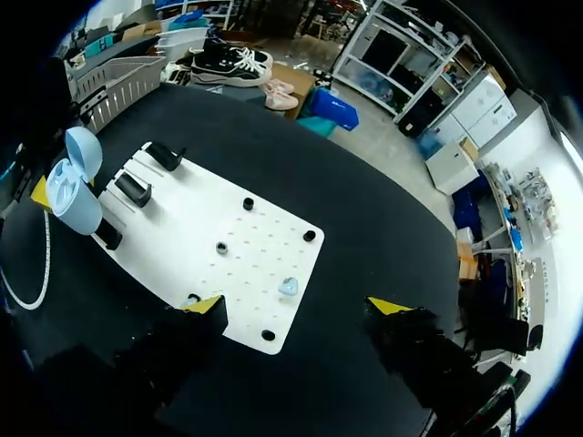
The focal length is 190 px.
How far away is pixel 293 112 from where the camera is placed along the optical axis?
0.93 meters

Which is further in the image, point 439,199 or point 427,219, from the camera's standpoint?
point 439,199

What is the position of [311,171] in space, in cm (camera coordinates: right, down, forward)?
(2.4, -8.8, 28.5)

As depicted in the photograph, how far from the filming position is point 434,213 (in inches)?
68.47

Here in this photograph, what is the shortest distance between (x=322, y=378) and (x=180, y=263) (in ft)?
0.67

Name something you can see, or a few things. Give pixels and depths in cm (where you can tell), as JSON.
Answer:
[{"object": "held case", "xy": [74, 193]}, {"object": "stands", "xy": [133, 188], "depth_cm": 15.5}, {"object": "light blue earbud", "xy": [289, 287], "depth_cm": 16.8}]

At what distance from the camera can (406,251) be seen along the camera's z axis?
0.955ft

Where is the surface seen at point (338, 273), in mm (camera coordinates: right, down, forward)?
(54, 57, 233)

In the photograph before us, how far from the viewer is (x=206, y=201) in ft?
0.68

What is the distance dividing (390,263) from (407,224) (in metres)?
0.10

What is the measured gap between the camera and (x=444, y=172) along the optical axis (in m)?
1.79

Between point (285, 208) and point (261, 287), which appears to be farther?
point (285, 208)

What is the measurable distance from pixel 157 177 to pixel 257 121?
0.637 ft

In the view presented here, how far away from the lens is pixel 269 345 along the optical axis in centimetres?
16.9

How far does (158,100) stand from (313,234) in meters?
0.41

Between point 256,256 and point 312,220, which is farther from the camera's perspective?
point 312,220

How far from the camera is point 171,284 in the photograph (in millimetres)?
160

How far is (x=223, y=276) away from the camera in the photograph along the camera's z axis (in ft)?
0.60
